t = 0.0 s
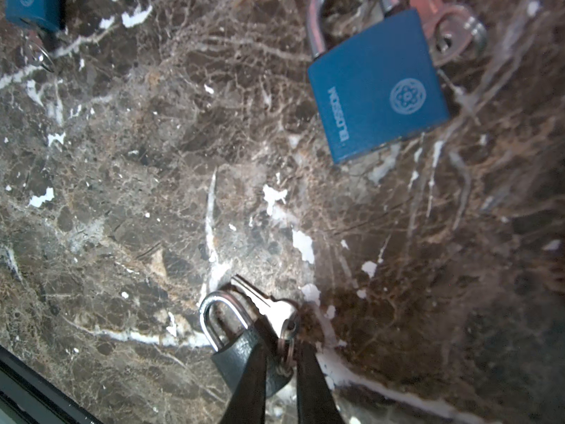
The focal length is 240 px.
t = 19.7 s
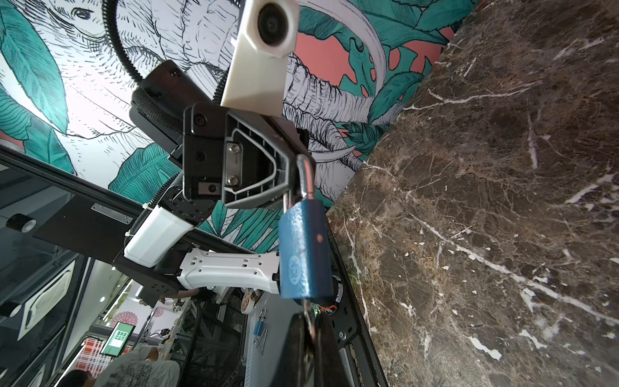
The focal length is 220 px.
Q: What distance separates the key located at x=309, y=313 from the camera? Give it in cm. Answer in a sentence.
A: The key located at x=309, y=313 has a depth from the camera of 8.5 cm.
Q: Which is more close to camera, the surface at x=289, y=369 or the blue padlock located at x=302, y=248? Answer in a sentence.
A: Of the surface at x=289, y=369 and the blue padlock located at x=302, y=248, the lower depth value goes to the surface at x=289, y=369.
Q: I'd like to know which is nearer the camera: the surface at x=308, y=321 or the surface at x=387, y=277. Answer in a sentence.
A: Looking at the surface at x=308, y=321 and the surface at x=387, y=277, the camera sits closer to the surface at x=308, y=321.
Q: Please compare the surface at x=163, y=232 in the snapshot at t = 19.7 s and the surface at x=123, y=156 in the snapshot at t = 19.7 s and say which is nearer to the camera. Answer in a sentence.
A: Of the surface at x=163, y=232 in the snapshot at t = 19.7 s and the surface at x=123, y=156 in the snapshot at t = 19.7 s, the one in front from the camera's view is the surface at x=163, y=232 in the snapshot at t = 19.7 s.
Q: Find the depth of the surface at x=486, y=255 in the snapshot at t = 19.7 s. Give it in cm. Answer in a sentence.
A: The surface at x=486, y=255 in the snapshot at t = 19.7 s has a depth from the camera of 27.3 cm.
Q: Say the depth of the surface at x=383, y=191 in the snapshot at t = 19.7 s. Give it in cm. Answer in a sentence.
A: From where the picture was taken, the surface at x=383, y=191 in the snapshot at t = 19.7 s is about 49.6 cm away.
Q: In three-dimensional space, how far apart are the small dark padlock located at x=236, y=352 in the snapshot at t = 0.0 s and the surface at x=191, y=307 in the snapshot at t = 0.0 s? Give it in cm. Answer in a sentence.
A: The distance of the small dark padlock located at x=236, y=352 in the snapshot at t = 0.0 s from the surface at x=191, y=307 in the snapshot at t = 0.0 s is about 3.9 cm.
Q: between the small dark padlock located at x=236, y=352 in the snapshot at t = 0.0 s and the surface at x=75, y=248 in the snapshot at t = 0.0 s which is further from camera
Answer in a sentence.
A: Out of the small dark padlock located at x=236, y=352 in the snapshot at t = 0.0 s and the surface at x=75, y=248 in the snapshot at t = 0.0 s, the one further from the camera is the surface at x=75, y=248 in the snapshot at t = 0.0 s.
